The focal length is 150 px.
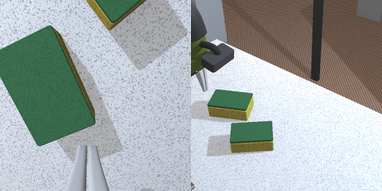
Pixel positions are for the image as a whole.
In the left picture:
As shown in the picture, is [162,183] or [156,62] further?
[162,183]

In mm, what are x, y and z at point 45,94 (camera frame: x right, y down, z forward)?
(-45, -1, 136)

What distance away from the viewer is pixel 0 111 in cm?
17.7

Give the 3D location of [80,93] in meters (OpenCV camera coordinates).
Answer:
(-0.014, -0.002, 0.136)

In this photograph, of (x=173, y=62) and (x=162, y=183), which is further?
(x=162, y=183)

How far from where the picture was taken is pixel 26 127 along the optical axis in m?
0.182

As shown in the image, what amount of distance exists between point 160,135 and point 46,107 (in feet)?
0.447

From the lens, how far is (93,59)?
0.550 feet

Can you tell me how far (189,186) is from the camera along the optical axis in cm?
20.3

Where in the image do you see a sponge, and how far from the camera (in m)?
(45, 85), 0.134 m

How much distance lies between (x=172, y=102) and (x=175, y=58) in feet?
0.156

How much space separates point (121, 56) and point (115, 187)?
16.4cm

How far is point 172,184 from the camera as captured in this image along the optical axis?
0.664 ft

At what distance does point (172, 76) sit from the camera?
174 millimetres

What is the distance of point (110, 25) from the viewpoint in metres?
0.140

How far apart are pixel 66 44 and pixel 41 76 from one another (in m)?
0.052

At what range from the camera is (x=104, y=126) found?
0.604ft
